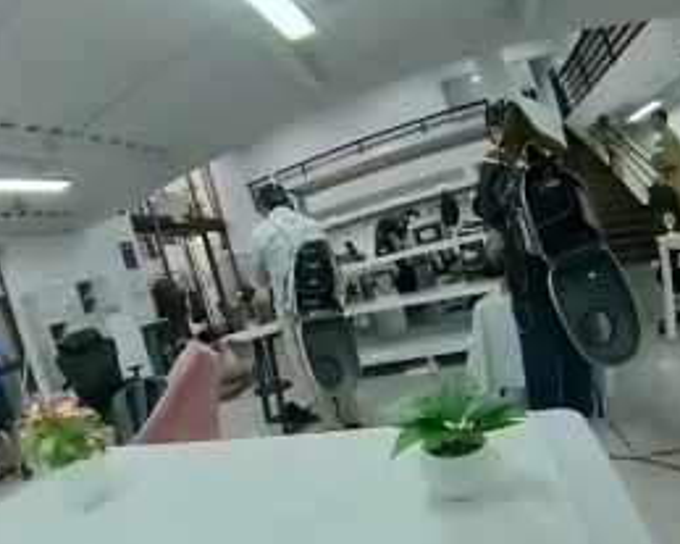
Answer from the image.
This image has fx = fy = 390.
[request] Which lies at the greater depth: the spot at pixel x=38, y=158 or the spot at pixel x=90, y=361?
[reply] The spot at pixel x=38, y=158
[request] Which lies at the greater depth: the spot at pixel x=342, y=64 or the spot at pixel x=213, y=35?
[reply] The spot at pixel x=342, y=64
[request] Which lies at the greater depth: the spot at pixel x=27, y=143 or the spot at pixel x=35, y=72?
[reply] The spot at pixel x=27, y=143
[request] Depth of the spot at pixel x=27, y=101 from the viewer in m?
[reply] About 2.41 m
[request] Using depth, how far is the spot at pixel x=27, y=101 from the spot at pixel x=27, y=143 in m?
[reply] About 0.48 m
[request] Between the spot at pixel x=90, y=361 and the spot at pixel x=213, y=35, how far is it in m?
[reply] About 2.70 m
